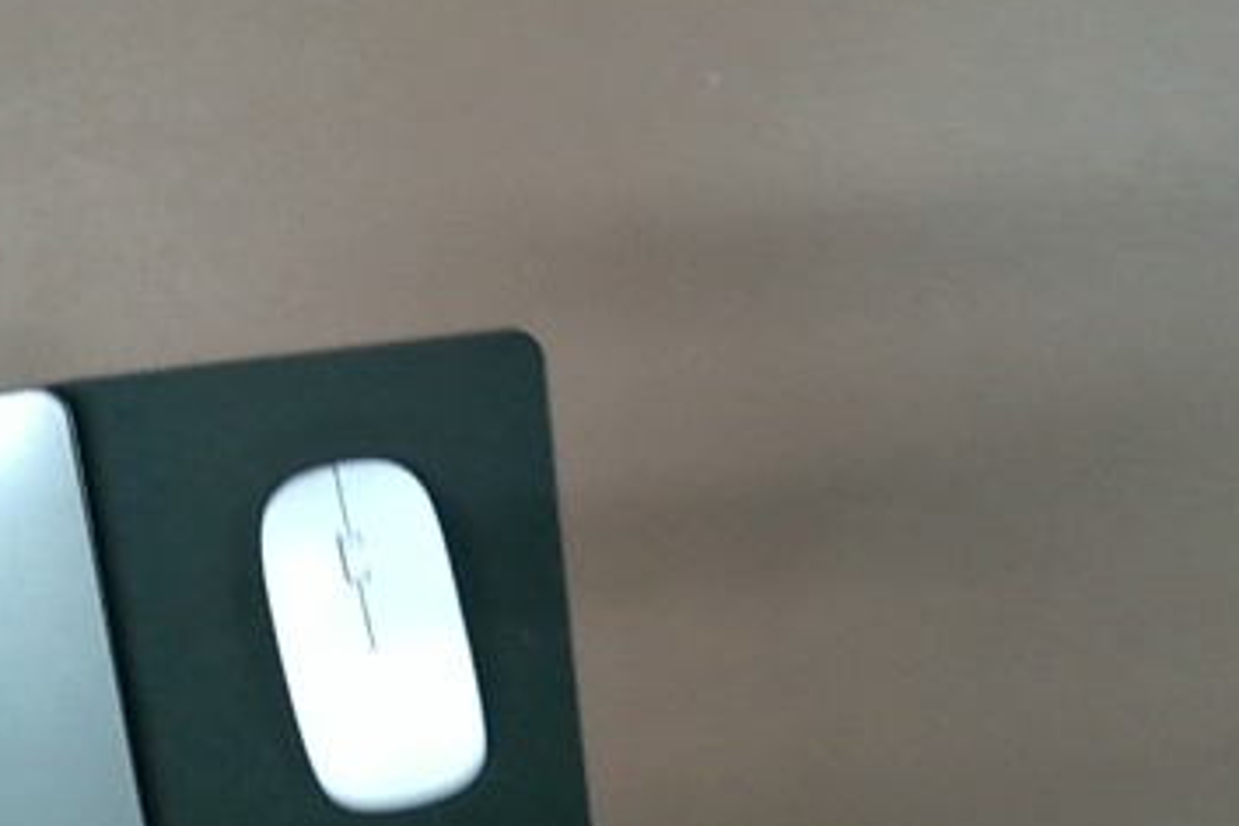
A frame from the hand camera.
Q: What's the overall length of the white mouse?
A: I'd guess 11.4 centimetres.
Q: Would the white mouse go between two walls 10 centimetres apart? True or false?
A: true
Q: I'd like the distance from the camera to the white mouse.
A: I'd estimate 42.6 centimetres.
